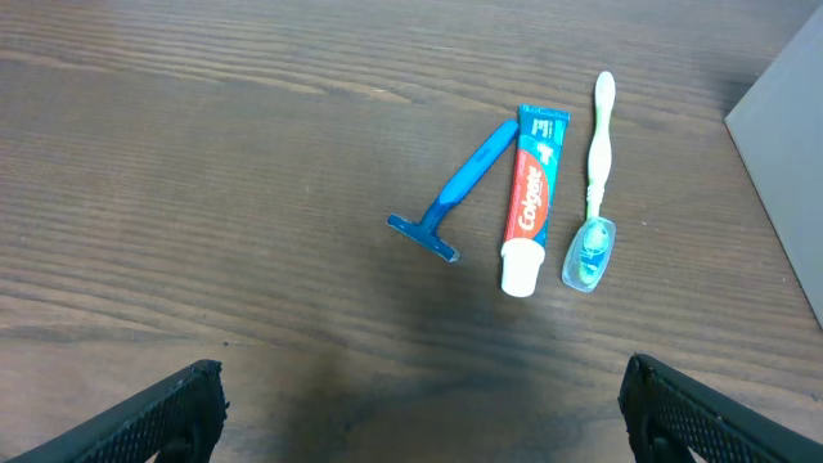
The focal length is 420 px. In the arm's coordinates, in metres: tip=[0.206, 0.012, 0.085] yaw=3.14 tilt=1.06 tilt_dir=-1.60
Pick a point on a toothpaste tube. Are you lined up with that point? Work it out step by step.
Toothpaste tube: at (544, 122)
Going straight down, the gripper lands at: (399, 442)
Offset right in the picture ≈ 0.090 m
Offset up in the picture ≈ 0.188 m
Picture right, in the arm's axes = (cos(yaw), sin(yaw)) = (cos(3.14), sin(3.14)) = (-1.000, 0.002)
Picture up, in the arm's axes = (-sin(yaw), cos(yaw)) = (-0.002, -1.000)
Move = offset right · picture right + offset up · picture up = 0.090 · (-1.000, 0.002) + 0.188 · (-0.002, -1.000) = (-0.090, -0.188) m
Target = tip + move = (0.206, 0.012) + (-0.090, -0.188) = (0.116, -0.176) m
Distance to move = √((-0.090)² + (-0.188)²) = 0.208 m
Lined up (within 0.02 m)? 0.208 ≥ 0.02, so no
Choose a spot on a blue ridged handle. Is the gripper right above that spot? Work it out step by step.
Blue ridged handle: at (467, 178)
Going straight down, the gripper lands at: (399, 442)
Offset right in the picture ≈ 0.034 m
Offset up in the picture ≈ 0.133 m
Picture right, in the arm's axes = (cos(yaw), sin(yaw)) = (cos(3.14), sin(3.14)) = (-1.000, 0.002)
Picture up, in the arm's axes = (-sin(yaw), cos(yaw)) = (-0.002, -1.000)
Move = offset right · picture right + offset up · picture up = 0.034 · (-1.000, 0.002) + 0.133 · (-0.002, -1.000) = (-0.034, -0.133) m
Target = tip + move = (0.206, 0.012) + (-0.034, -0.133) = (0.172, -0.121) m
Distance to move = √((-0.034)² + (-0.133)²) = 0.137 m
Lined up (within 0.02 m)? 0.137 ≥ 0.02, so no
